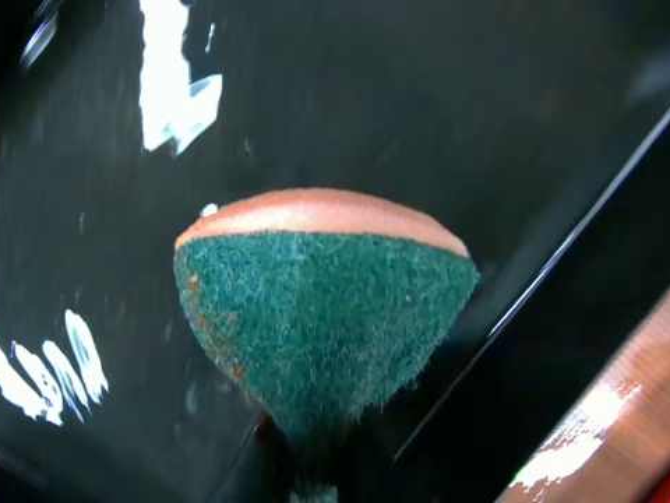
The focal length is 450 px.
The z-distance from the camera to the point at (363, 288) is 2.7 inches.
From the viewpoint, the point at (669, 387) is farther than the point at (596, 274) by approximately 1.3 inches.
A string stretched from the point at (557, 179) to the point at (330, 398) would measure 4.7 inches.
